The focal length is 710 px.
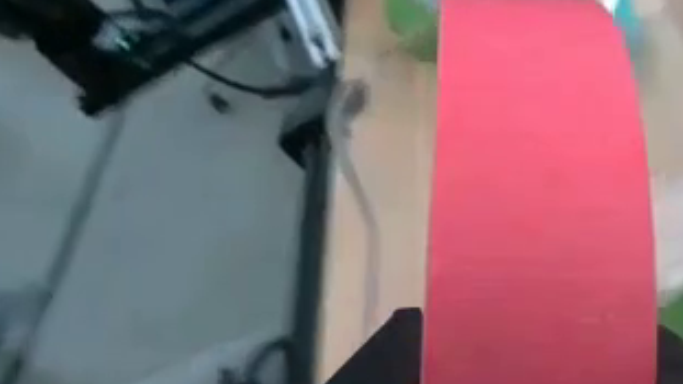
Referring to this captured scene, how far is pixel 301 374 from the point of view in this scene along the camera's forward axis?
324 millimetres

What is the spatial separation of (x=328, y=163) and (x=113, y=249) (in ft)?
6.729

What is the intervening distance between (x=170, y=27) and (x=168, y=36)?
1.0 cm

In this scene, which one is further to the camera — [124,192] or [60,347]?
[124,192]

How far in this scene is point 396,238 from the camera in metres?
0.343

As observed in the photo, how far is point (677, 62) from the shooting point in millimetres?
302

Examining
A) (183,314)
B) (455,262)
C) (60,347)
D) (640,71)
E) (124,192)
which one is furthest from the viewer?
(124,192)

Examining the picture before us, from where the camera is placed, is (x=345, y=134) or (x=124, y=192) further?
(x=124, y=192)

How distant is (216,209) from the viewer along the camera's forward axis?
2.112m

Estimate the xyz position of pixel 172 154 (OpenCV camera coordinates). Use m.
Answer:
(-0.559, -0.124, 2.500)

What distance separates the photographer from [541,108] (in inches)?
3.30

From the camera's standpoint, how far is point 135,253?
7.320 feet

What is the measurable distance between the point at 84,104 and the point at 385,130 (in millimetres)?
367

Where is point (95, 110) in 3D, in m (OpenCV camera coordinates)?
(-0.217, -0.072, 0.673)

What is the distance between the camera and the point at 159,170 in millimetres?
2485

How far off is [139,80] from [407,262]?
41.0 cm

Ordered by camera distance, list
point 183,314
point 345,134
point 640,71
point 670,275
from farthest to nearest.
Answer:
point 183,314 > point 345,134 > point 640,71 > point 670,275

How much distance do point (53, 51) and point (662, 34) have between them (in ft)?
1.637

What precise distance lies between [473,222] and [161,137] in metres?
2.647

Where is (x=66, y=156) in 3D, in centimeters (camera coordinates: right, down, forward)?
(-110.6, -14.1, 307.4)

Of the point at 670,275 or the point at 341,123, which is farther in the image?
the point at 341,123

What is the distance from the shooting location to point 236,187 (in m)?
2.111

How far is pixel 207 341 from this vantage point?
69.20 inches
